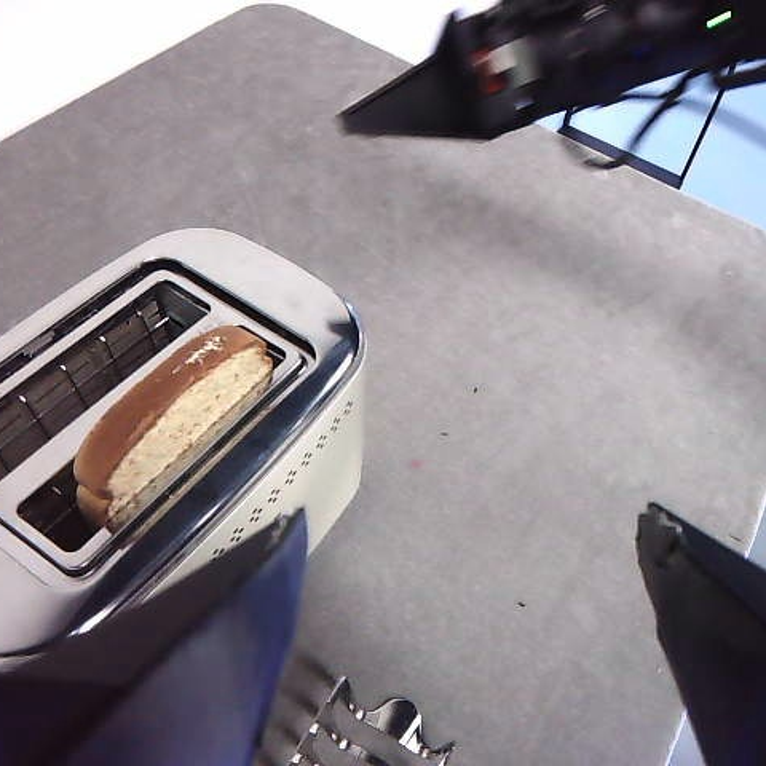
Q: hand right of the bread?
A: yes
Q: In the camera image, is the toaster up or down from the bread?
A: down
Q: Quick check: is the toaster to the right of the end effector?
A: no
